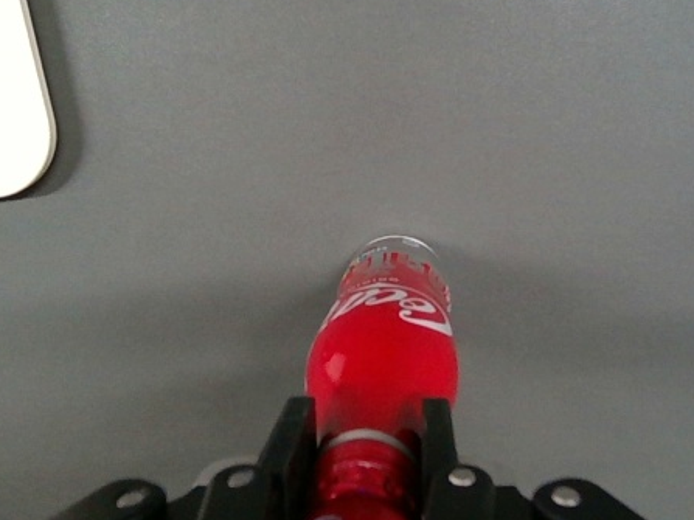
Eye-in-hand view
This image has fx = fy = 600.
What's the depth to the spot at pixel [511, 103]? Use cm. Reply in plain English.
27.0 centimetres or so.

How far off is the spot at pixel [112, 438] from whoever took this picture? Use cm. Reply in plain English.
33.9 centimetres from the camera.

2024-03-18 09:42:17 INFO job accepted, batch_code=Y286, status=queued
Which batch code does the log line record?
The log line records batch code Y286.

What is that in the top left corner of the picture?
It's part of a flat white object with a rounded corner.

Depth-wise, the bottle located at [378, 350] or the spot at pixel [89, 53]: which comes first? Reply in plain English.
The bottle located at [378, 350] is the nearer one.

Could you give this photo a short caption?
Gripper holding a soda bottle

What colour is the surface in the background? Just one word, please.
Grey

